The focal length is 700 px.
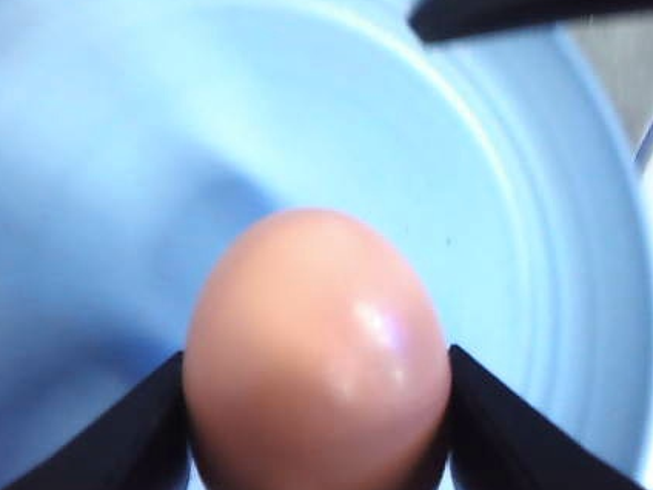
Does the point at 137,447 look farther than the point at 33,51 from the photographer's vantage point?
No

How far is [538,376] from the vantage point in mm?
195

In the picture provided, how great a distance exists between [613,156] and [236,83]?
0.11m

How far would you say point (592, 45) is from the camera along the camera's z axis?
331 millimetres

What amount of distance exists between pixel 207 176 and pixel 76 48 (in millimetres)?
43

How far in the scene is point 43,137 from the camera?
164 millimetres

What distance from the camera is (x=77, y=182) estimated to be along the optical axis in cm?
16.7

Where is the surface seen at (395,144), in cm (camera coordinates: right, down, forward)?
(1.9, -2.8, 19.0)

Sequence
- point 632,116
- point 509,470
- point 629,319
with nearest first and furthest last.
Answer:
point 509,470 → point 629,319 → point 632,116

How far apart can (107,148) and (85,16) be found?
32 mm

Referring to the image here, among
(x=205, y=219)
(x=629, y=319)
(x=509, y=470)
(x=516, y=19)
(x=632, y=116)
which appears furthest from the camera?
(x=632, y=116)

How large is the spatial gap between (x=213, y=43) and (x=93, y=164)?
0.138 feet

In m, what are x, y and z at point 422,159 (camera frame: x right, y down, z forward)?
(0.027, -0.024, 0.192)

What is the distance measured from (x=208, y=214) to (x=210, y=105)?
0.03 metres

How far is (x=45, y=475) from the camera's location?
85 mm

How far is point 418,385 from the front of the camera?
10.0cm

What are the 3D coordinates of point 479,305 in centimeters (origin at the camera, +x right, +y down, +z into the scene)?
(4.2, 1.7, 19.3)

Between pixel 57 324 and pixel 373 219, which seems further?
pixel 373 219

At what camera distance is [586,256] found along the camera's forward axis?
20.1 centimetres

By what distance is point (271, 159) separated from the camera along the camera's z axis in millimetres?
183

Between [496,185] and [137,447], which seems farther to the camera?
[496,185]

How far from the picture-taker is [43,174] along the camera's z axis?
164mm

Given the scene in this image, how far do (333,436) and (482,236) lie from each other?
113mm
